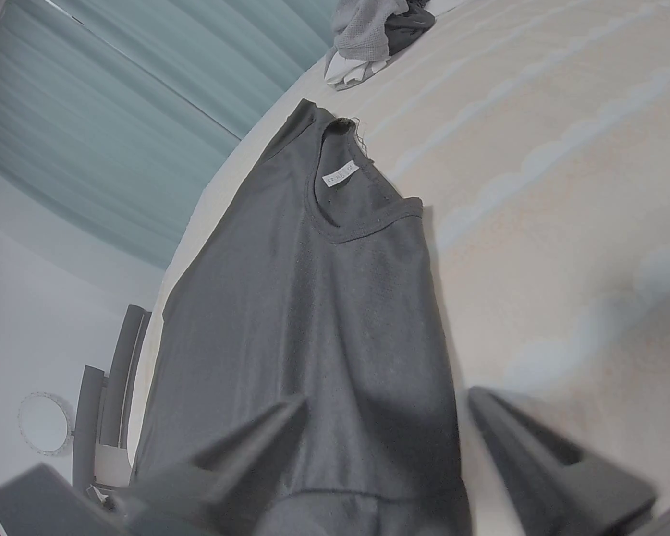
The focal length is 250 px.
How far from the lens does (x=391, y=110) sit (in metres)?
0.218

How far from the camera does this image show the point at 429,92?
0.186m

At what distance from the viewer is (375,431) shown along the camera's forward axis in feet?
0.312

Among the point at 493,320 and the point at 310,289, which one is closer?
the point at 493,320

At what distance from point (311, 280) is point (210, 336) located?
0.187 meters

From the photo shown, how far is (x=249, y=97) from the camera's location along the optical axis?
1.294 metres

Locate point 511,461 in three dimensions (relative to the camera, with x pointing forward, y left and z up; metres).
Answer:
(0.049, -0.049, -0.057)

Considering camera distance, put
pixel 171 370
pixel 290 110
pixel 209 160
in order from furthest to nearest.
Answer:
pixel 209 160, pixel 290 110, pixel 171 370

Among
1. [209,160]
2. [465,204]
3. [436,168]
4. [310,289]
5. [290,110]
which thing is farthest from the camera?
[209,160]

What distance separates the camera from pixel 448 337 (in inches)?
3.78

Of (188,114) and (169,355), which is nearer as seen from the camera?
(169,355)

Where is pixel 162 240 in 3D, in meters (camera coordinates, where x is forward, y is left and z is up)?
(2.077, 1.575, 0.244)

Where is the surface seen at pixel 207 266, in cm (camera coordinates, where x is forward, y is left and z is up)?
(41.7, 22.2, 0.2)

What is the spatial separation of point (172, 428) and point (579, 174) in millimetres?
472

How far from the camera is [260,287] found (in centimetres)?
23.4

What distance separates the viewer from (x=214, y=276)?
1.179 ft

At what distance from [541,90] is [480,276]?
5.33 inches

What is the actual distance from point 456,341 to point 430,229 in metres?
0.062

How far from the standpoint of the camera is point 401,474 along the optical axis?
78 mm

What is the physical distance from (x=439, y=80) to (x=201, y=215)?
946 millimetres

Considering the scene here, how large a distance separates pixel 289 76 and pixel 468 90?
4.869 feet

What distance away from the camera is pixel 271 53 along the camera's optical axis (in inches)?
43.90

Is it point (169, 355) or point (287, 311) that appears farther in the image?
point (169, 355)
